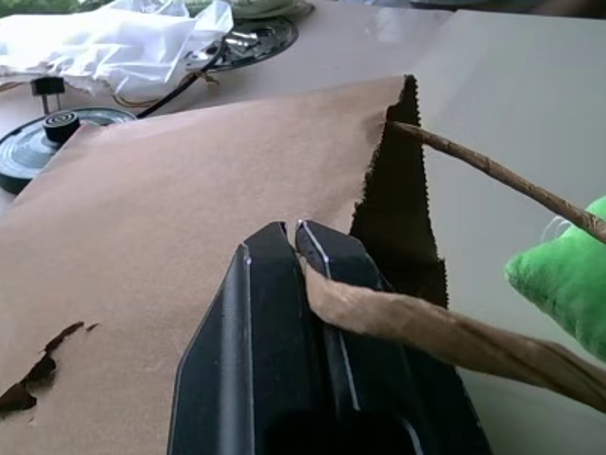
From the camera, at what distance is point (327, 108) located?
17.4 centimetres

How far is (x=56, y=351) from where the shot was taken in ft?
0.410

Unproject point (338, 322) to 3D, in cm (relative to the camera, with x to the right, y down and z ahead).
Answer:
(0.4, 1.0, 6.6)

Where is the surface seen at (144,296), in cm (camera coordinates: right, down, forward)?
(-3.6, 1.6, 13.1)

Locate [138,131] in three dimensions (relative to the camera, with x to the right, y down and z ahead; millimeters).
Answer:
(-62, -36, 221)

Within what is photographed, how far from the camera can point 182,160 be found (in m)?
0.186

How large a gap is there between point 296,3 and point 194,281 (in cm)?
67.3

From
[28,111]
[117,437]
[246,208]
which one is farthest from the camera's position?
[28,111]

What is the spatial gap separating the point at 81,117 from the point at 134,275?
384 millimetres

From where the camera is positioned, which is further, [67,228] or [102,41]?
[102,41]

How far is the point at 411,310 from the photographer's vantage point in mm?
65

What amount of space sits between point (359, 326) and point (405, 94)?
0.374 feet

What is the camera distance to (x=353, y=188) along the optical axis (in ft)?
0.436

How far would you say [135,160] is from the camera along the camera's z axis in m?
0.199

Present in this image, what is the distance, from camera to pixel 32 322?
136 mm

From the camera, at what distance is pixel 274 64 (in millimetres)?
597

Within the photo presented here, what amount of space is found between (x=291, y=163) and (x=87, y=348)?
0.224 ft

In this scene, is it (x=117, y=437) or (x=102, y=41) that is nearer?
(x=117, y=437)

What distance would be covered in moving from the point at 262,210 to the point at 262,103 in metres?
0.066

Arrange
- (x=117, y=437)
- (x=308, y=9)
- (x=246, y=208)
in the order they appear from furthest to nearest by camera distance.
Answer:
(x=308, y=9), (x=246, y=208), (x=117, y=437)

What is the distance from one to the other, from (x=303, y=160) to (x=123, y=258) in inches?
2.05

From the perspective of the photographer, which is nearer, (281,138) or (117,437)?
(117,437)

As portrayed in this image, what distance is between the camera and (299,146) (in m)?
0.161
